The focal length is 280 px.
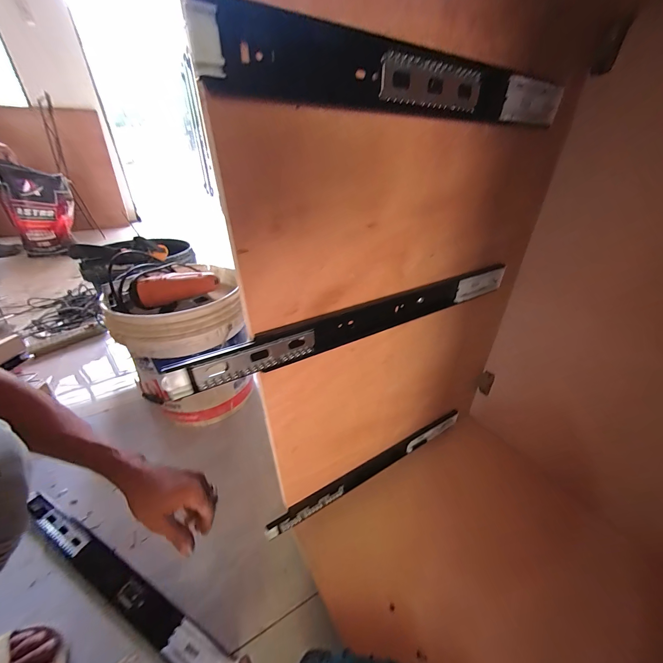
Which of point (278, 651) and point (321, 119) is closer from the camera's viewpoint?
point (321, 119)

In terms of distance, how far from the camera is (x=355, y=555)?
475 mm

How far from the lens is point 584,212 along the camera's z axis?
484 millimetres

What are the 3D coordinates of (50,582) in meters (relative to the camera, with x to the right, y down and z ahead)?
(-0.446, 0.399, 0.452)

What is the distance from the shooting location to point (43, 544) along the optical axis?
49.4 cm

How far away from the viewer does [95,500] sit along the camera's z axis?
1.828 feet

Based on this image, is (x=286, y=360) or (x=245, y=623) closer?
(x=286, y=360)

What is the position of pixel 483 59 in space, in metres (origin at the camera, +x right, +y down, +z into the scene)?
(0.140, -0.250, 0.262)

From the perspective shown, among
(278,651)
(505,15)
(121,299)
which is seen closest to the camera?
(505,15)

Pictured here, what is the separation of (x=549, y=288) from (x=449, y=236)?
0.33 metres

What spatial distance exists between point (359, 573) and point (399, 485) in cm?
15.8

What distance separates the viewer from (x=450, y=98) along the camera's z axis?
25.5 cm

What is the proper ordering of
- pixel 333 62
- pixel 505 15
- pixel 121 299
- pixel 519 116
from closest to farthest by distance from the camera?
pixel 333 62 → pixel 505 15 → pixel 519 116 → pixel 121 299

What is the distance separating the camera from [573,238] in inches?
19.82

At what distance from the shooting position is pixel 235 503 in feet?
1.79

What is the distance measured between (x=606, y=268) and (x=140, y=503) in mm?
807

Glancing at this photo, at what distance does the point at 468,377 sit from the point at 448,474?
196mm

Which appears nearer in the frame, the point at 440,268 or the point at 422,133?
the point at 422,133

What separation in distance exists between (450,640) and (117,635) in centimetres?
45.3

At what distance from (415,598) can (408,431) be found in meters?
0.24

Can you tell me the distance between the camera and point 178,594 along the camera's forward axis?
0.44 m

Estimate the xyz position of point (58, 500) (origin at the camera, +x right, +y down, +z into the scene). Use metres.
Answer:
(-0.532, 0.330, 0.555)

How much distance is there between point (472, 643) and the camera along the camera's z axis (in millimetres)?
352
